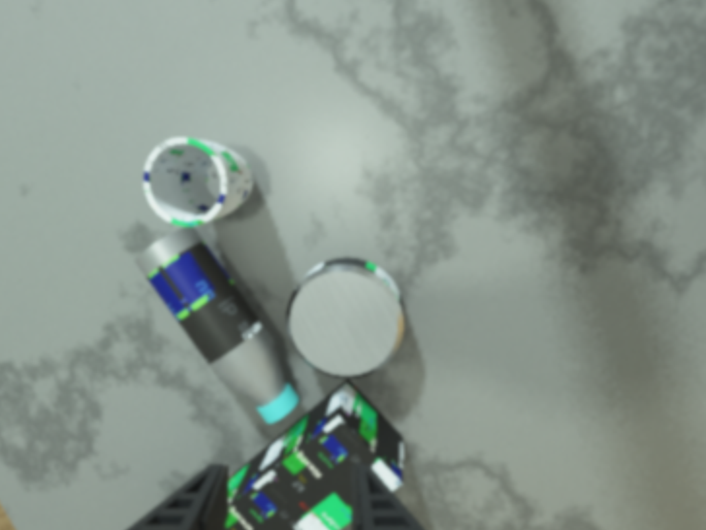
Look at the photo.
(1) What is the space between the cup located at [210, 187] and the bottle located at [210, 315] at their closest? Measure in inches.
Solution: 0.6
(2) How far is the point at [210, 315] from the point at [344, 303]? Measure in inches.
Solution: 3.7
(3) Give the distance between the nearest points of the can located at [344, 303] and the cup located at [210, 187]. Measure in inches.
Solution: 2.7
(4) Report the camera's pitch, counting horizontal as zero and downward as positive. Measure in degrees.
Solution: 77
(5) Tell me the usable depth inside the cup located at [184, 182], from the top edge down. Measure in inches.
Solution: 2.8
